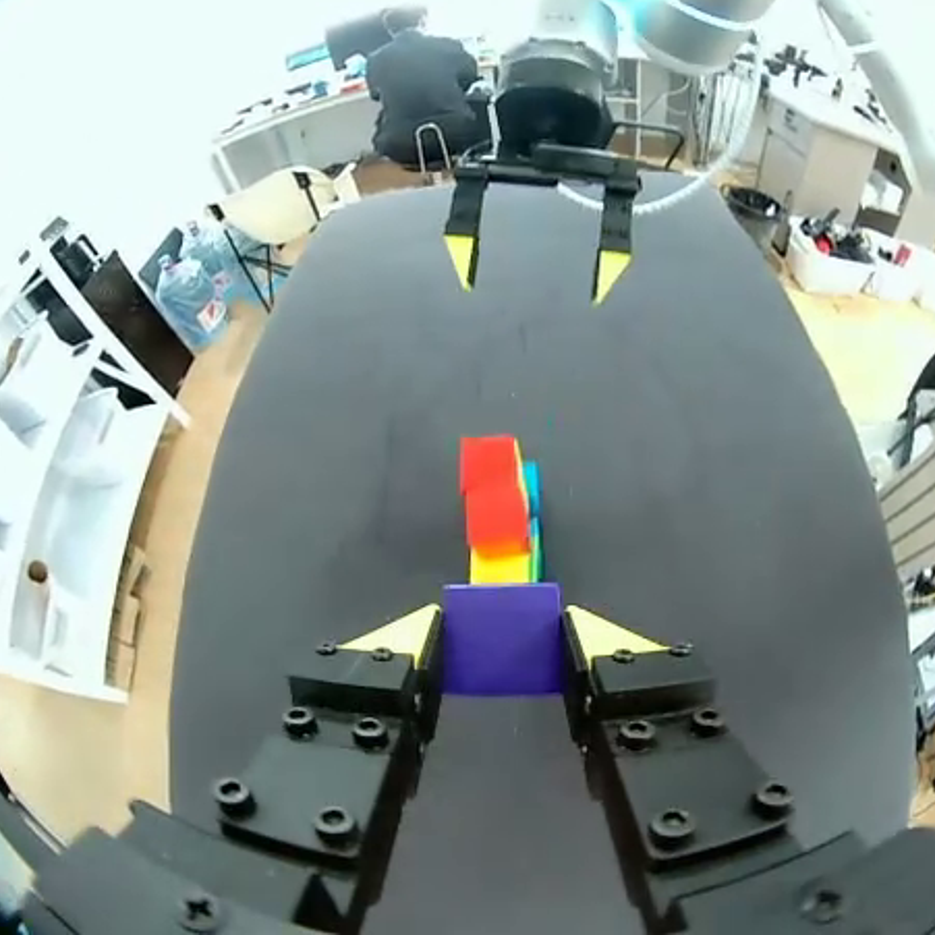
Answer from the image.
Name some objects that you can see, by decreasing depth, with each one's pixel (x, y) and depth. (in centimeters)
white desk: [334, 129], 232.2 cm
clear plastic water bottle: [189, 299], 152.5 cm
white storage box: [815, 272], 138.8 cm
white chair: [287, 206], 129.2 cm
red cube: [494, 459], 23.8 cm
yellow cube: [515, 569], 23.4 cm
red cube: [494, 515], 22.1 cm

